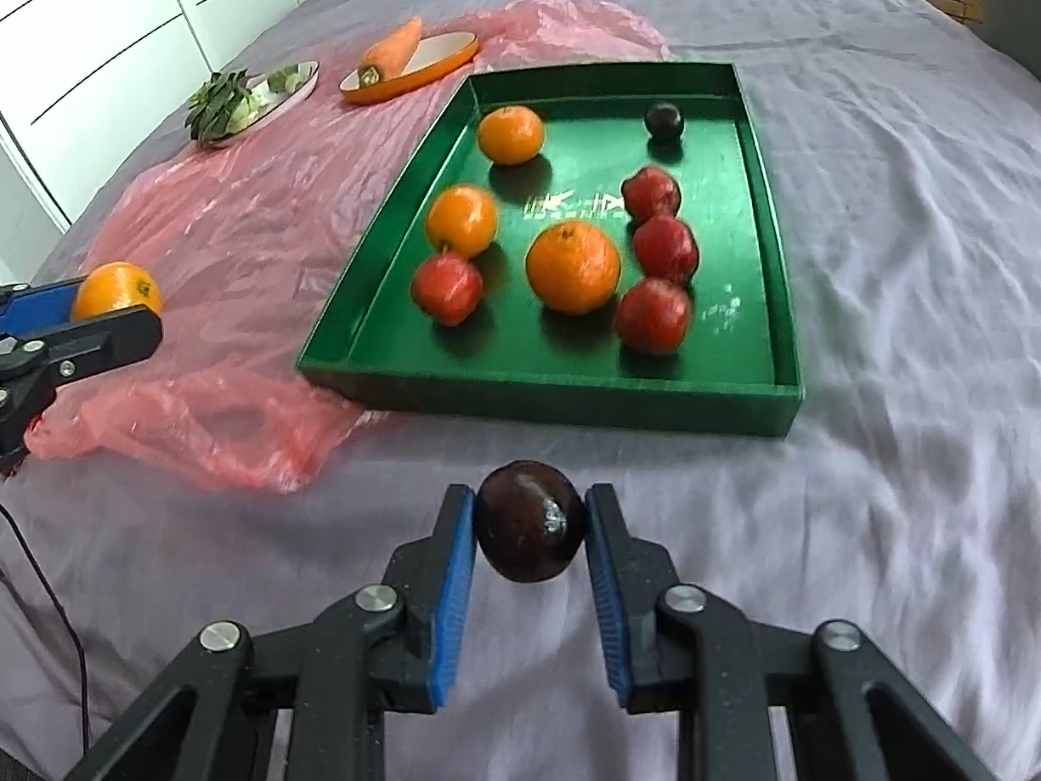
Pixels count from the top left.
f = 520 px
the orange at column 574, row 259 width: 4.4 centimetres
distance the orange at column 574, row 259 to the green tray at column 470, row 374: 7.0 centimetres
